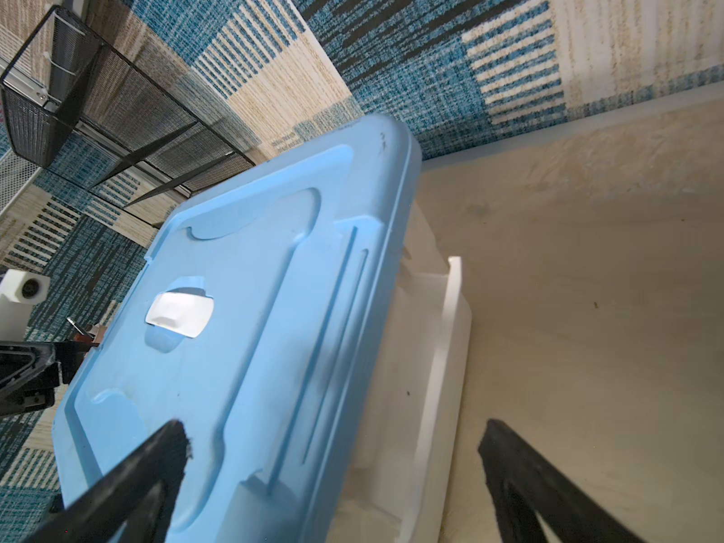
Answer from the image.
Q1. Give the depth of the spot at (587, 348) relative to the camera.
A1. Looks like 0.222 meters.

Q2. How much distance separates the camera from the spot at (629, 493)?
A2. Estimated at 0.182 meters.

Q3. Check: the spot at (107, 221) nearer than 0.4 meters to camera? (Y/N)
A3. N

